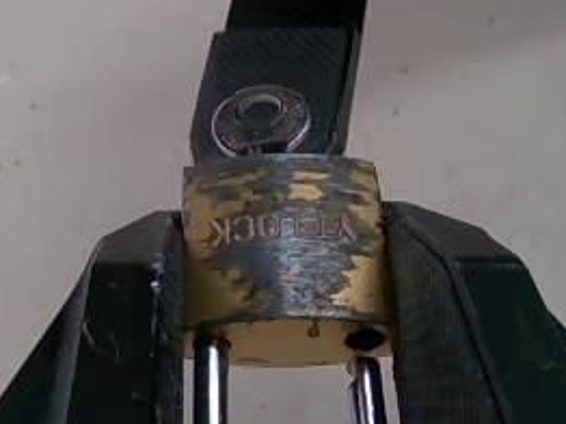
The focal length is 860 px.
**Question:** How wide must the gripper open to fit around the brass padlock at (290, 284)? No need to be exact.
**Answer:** 2 centimeters

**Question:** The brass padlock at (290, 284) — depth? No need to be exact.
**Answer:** 9 centimeters

